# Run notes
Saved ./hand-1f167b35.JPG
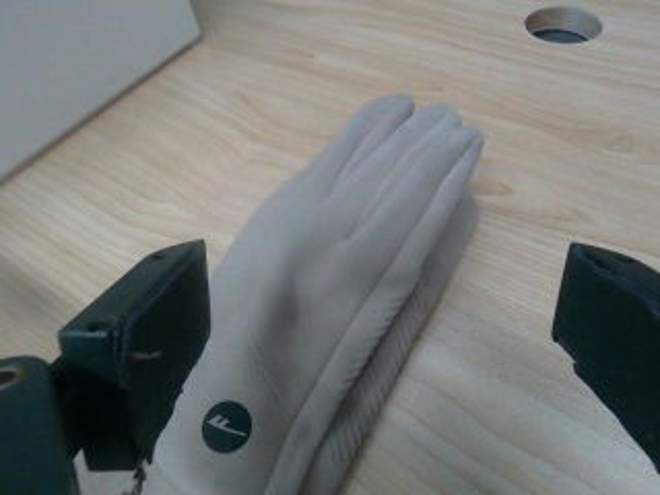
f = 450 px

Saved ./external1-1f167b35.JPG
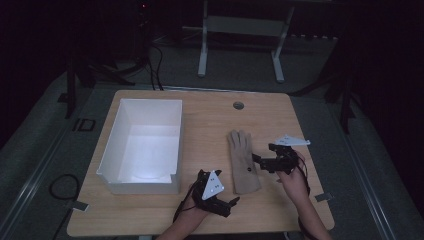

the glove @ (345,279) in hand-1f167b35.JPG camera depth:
17.5 cm
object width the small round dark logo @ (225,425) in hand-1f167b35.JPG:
1.6 cm
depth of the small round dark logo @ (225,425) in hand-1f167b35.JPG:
14.0 cm
